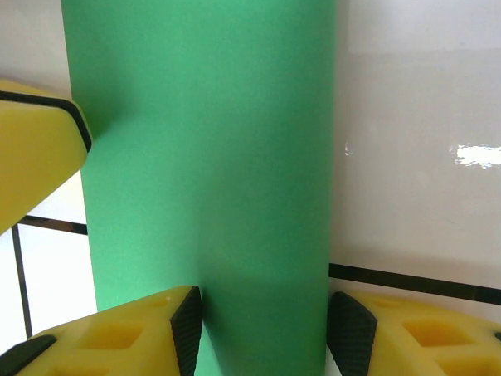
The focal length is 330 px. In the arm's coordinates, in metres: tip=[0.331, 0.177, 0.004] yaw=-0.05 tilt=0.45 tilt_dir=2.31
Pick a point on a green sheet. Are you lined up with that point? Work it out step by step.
Green sheet: at (201, 76)
Spot straight below the gripper: (272, 301)
Offset right in the picture ~ -0.013 m
Offset up in the picture ~ 0.061 m
Picture right, in the arm's axes = (cos(yaw), sin(yaw)) = (cos(-0.05), sin(-0.05)) = (0.999, -0.050)
Picture up, in the arm's axes = (-sin(yaw), cos(yaw)) = (0.050, 0.999)
Move = offset right * picture right + offset up * picture up = -0.013 * (0.999, -0.050) + 0.061 * (0.050, 0.999) = (-0.010, 0.062) m
Goal = tip + move = (0.331, 0.177) + (-0.010, 0.062) = (0.321, 0.239) m
Length of the move = sqrt((-0.010)**2 + 0.062**2) = 0.063 m
Lined up (within 0.02 m)? 0.063 >= 0.02, so no
